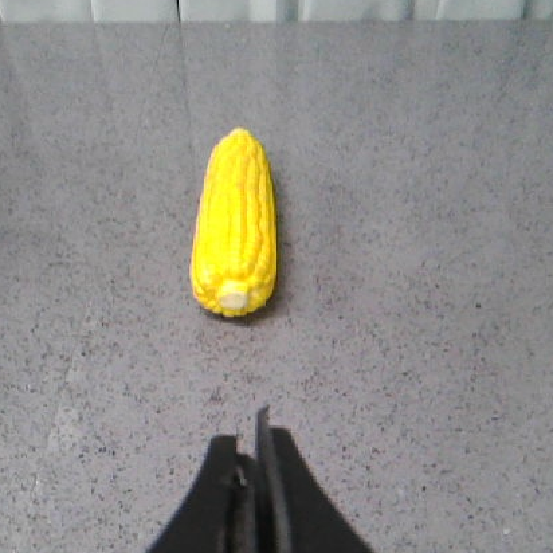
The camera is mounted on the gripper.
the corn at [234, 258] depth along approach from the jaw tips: 25.6 cm
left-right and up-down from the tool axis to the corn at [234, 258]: left 0.8 cm, down 3.5 cm
